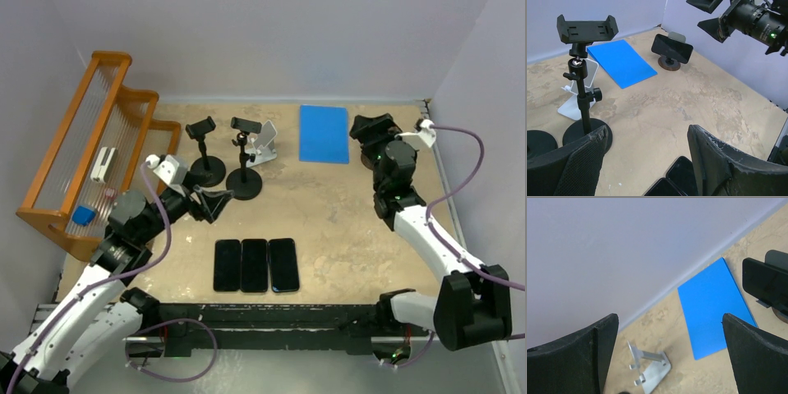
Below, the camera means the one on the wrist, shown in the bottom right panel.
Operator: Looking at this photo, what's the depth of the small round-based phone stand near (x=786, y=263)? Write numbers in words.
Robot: two hundred thirty millimetres
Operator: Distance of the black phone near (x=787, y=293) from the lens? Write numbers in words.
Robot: two hundred thirty-six millimetres
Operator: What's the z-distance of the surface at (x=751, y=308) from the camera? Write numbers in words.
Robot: three hundred fifty-seven millimetres
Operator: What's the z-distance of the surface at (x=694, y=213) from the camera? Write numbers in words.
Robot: four hundred thirty-eight millimetres
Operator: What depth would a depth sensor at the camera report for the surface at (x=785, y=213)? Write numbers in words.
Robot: three hundred ninety millimetres
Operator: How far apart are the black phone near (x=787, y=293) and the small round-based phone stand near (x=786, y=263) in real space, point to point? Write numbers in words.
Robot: forty-two millimetres
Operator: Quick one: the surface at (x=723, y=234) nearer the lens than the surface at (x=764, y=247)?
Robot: no
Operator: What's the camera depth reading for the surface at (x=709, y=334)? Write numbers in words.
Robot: four hundred five millimetres
